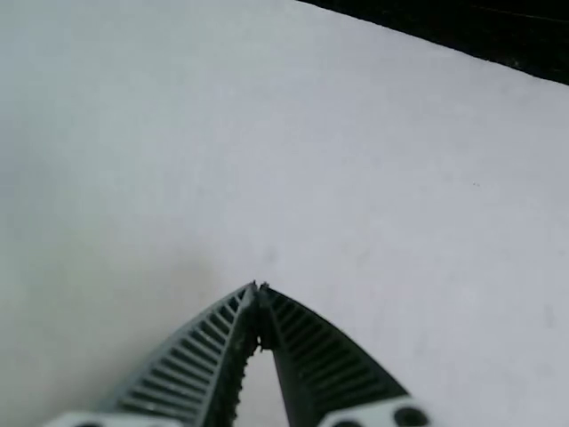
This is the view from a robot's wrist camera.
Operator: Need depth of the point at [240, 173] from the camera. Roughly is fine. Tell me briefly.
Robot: Its depth is about 17 cm.
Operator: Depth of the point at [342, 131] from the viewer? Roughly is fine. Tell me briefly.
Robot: About 20 cm from the camera.
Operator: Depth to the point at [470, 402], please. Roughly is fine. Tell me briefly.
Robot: Roughly 15 cm from the viewpoint.
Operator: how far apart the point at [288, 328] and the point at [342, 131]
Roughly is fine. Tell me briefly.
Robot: approx 12 cm
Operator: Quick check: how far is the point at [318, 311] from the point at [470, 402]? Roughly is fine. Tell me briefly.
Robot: 7 cm or so.
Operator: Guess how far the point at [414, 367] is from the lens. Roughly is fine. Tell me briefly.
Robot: The camera is 15 cm from the point at [414, 367].
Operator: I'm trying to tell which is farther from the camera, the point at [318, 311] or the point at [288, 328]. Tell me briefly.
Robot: I think the point at [318, 311].
